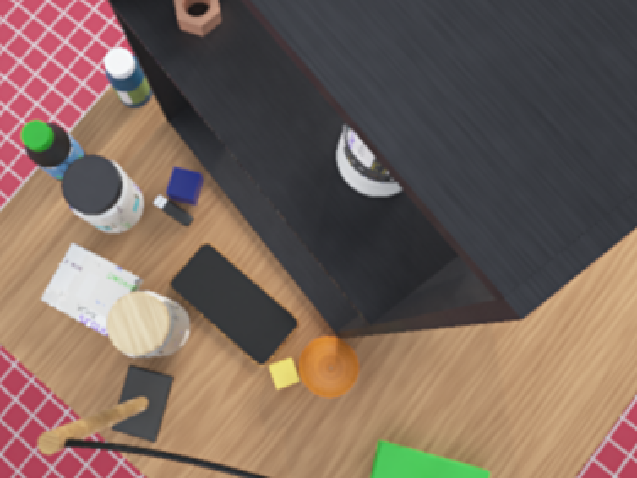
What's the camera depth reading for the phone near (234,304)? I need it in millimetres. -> 768
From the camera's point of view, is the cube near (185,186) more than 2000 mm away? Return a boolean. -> false
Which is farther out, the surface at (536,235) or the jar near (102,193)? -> jar near (102,193)
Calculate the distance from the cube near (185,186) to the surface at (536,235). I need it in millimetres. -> 595
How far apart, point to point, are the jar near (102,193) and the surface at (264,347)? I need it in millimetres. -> 247
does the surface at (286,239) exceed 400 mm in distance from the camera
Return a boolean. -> true
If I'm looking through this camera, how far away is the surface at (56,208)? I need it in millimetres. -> 780
